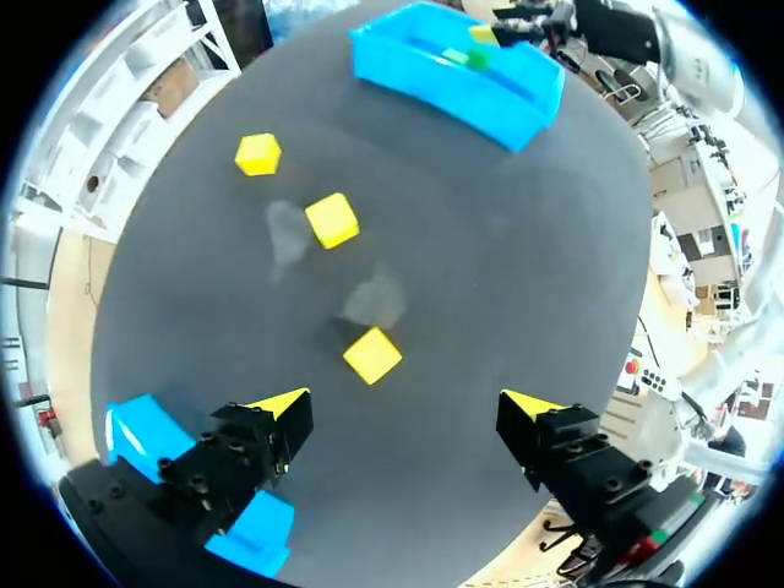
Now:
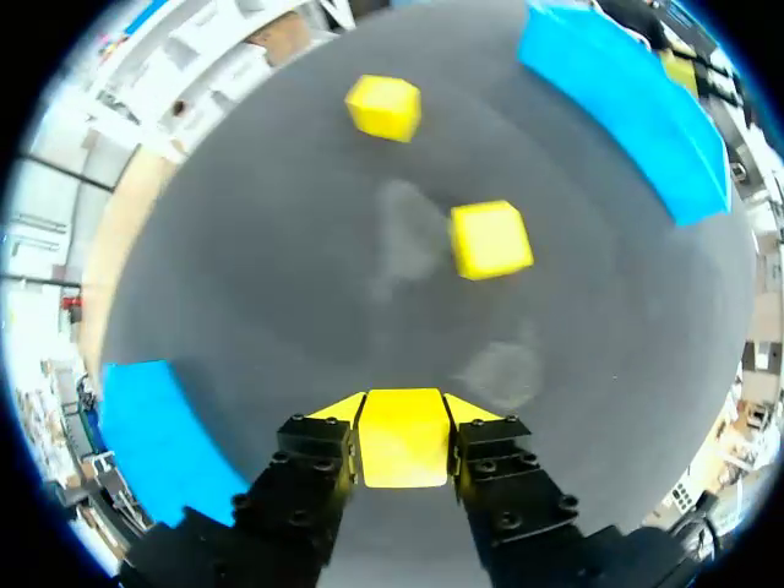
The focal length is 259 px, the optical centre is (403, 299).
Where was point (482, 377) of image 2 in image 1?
[357, 311]
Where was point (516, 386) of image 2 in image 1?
[386, 310]
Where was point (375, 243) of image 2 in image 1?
[268, 246]
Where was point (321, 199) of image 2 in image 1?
[229, 228]
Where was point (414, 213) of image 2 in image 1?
[287, 219]
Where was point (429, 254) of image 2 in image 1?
[302, 241]
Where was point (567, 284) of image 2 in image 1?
[404, 230]
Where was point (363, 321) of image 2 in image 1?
[273, 297]
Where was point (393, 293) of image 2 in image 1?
[286, 273]
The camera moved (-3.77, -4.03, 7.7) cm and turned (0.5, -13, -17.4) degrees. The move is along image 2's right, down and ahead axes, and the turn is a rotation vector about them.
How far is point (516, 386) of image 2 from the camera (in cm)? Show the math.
Same point in image 1: (386, 310)
Lens distortion: too large to triangulate
Depth ≈ 14.4 cm
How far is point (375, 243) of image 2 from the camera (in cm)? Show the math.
Same point in image 1: (268, 246)
Lens distortion: too large to triangulate
Depth ≈ 15.4 cm
